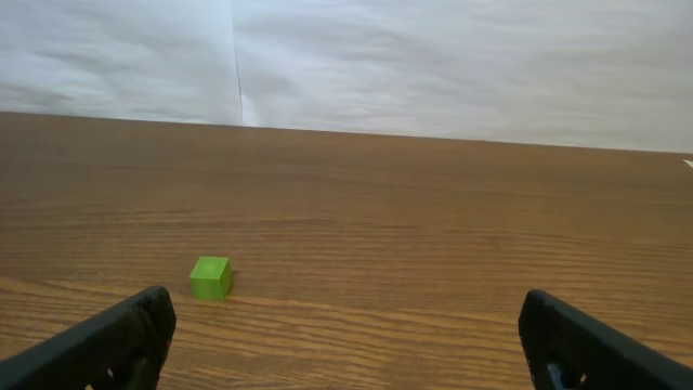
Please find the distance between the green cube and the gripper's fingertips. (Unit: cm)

About 23.7 cm from the green cube.

